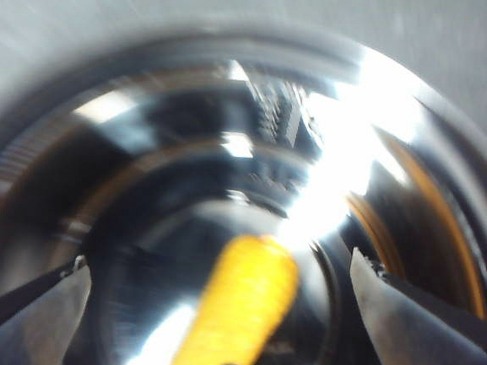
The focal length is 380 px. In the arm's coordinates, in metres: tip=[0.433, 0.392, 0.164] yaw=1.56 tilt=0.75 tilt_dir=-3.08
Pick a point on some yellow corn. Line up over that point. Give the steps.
Yellow corn: at (238, 323)
Where the gripper would land: (228, 286)
Gap right in the picture ≈ 0.005 m
Gap up in the picture ≈ -0.016 m
Picture right, in the arm's axes = (cos(yaw), sin(yaw)) = (cos(1.56), sin(1.56)) = (0.011, 1.000)
Picture up, in the arm's axes = (-sin(yaw), cos(yaw)) = (-1.000, 0.011)
Move = gap right * picture right + gap up * picture up = 0.005 * (0.011, 1.000) + (-0.016) * (-1.000, 0.011) = (0.016, 0.005) m
Goal = tip + move = (0.433, 0.392) + (0.016, 0.005) = (0.449, 0.397) m
Length of the move = sqrt(0.016^2 + 0.005^2) = 0.017 m
Lined up already (within 0.02 m)? 0.017 < 0.02, so yes
